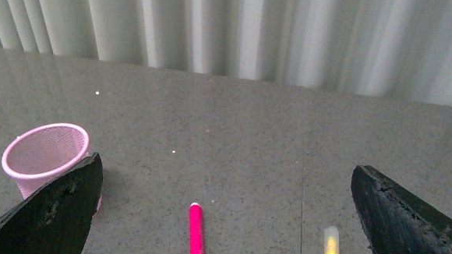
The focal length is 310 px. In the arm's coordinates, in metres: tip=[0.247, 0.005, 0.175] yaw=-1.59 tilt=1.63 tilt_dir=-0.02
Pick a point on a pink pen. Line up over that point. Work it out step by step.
Pink pen: pixel (196, 247)
Spot straight below the gripper: below the image
Error right in the image ≈ -0.023 m
Error up in the image ≈ 0.148 m
Image right, in the arm's axes = (cos(yaw), sin(yaw)) = (cos(-1.59), sin(-1.59)) = (-0.019, -1.000)
Image up, in the arm's axes = (-sin(yaw), cos(yaw)) = (1.000, -0.019)
Move = error right · image right + error up · image up = -0.023 · (-0.019, -1.000) + 0.148 · (1.000, -0.019) = (0.148, 0.020) m
New position = tip + move = (0.247, 0.005) + (0.148, 0.020) = (0.395, 0.025) m
Length of the move = √(0.148² + 0.020²) = 0.149 m
Lined up before the move (within 0.02 m)? 0.149 ≥ 0.02, so no
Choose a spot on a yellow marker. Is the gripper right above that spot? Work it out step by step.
Yellow marker: pixel (331, 234)
Spot straight below the gripper: below the image
Error right in the image ≈ 0.131 m
Error up in the image ≈ 0.168 m
Image right, in the arm's axes = (cos(yaw), sin(yaw)) = (cos(-1.59), sin(-1.59)) = (-0.019, -1.000)
Image up, in the arm's axes = (-sin(yaw), cos(yaw)) = (1.000, -0.019)
Move = error right · image right + error up · image up = 0.131 · (-0.019, -1.000) + 0.168 · (1.000, -0.019) = (0.166, -0.134) m
New position = tip + move = (0.247, 0.005) + (0.166, -0.134) = (0.413, -0.129) m
Length of the move = √(0.166² + (-0.134)²) = 0.213 m
Lined up (within 0.02 m)? 0.213 ≥ 0.02, so no
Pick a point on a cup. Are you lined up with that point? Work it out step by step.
Cup: pixel (49, 149)
Spot straight below the gripper: below the image
Error right in the image ≈ -0.206 m
Error up in the image ≈ 0.235 m
Image right, in the arm's axes = (cos(yaw), sin(yaw)) = (cos(-1.59), sin(-1.59)) = (-0.019, -1.000)
Image up, in the arm's axes = (-sin(yaw), cos(yaw)) = (1.000, -0.019)
Move = error right · image right + error up · image up = -0.206 · (-0.019, -1.000) + 0.235 · (1.000, -0.019) = (0.239, 0.202) m
New position = tip + move = (0.247, 0.005) + (0.239, 0.202) = (0.486, 0.207) m
Length of the move = √(0.239² + 0.202²) = 0.313 m
Lined up (within 0.02 m)? 0.313 ≥ 0.02, so no
